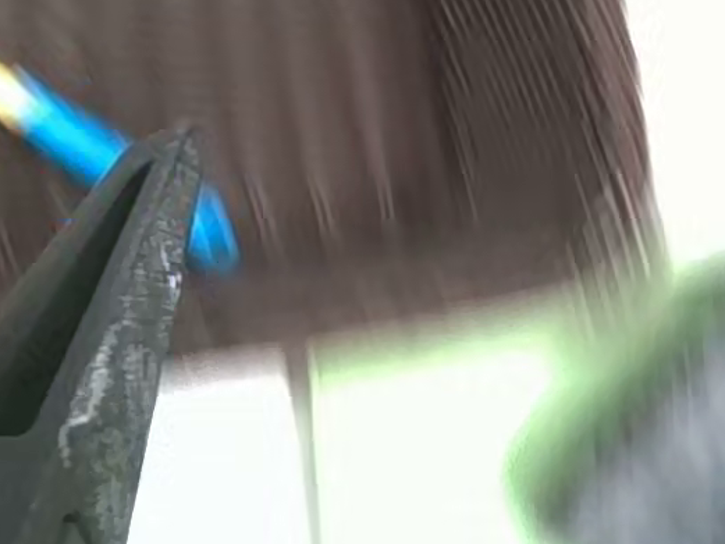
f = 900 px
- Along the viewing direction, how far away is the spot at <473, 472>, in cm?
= 32.3
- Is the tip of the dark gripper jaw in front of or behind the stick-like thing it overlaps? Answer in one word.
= Front
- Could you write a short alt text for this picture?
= A blurry close-up of a worn dark gripper jaw crossing a bright blue stick-like object, with a brown ribbed surface behind.
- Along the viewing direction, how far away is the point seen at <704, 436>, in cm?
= 33.3
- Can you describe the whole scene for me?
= A scuffed dark grey gripper jaw reaches in from the left, overlapping a blue stick-like object with a yellowish end. Behind it is a brown, ribbed surface, with very bright white and pale green areas below. A blurry green and grey shape sits at the lower right, too smeared to identify.
